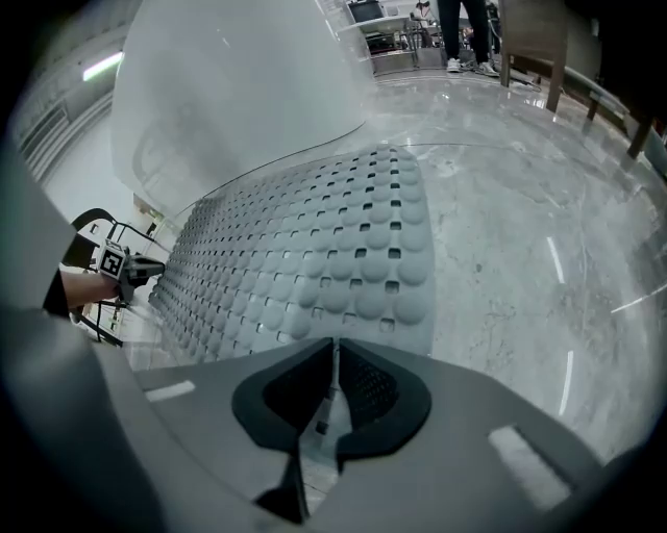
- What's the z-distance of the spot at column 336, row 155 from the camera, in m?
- 0.253 m
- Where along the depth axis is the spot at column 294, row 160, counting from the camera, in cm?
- 31.2 cm
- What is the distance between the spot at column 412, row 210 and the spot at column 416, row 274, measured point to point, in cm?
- 6.8 cm
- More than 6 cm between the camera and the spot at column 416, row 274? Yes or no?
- yes
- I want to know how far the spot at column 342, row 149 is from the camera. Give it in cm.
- 26.1 cm
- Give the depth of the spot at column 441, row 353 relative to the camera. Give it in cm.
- 8.7 cm
